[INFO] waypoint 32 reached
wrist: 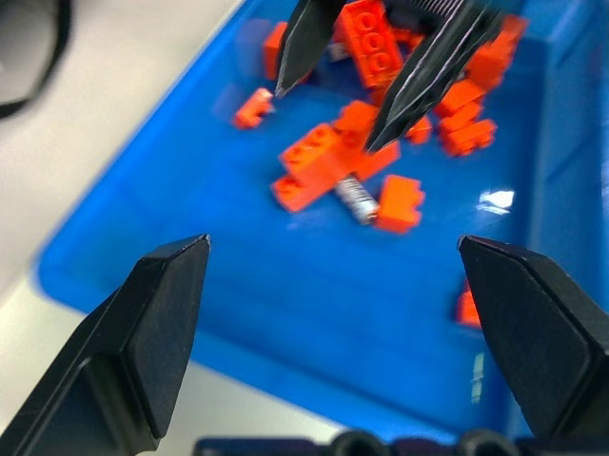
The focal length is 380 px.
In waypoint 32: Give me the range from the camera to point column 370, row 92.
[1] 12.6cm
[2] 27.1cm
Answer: 2
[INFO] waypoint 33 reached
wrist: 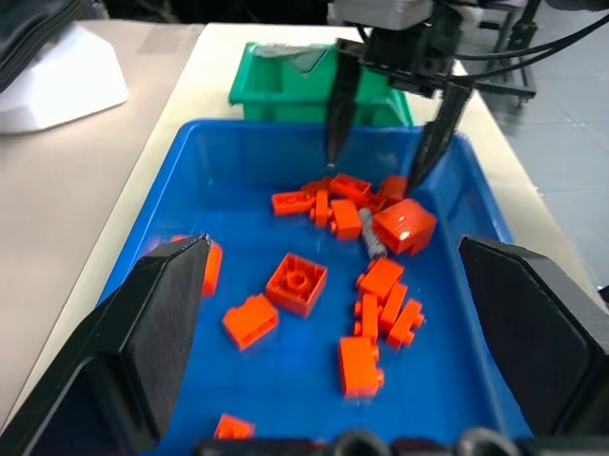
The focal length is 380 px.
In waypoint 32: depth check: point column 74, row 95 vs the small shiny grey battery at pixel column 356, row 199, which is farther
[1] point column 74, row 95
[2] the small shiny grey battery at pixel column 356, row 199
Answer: 1
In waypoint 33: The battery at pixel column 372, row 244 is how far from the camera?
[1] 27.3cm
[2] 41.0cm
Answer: 1
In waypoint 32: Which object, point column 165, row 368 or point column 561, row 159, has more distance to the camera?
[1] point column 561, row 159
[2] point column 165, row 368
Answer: 1
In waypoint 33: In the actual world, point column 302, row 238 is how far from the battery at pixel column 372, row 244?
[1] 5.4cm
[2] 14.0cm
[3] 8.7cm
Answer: 1
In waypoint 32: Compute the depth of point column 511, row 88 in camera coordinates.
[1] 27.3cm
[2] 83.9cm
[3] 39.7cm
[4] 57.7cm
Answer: 1
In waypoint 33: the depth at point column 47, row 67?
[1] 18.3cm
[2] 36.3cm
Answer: 2
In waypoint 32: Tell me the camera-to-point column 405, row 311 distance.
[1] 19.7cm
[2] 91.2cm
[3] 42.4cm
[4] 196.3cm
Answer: 1
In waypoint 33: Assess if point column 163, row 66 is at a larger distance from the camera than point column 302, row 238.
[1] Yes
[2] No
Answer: 1
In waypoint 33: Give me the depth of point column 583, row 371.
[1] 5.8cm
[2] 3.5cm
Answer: 1
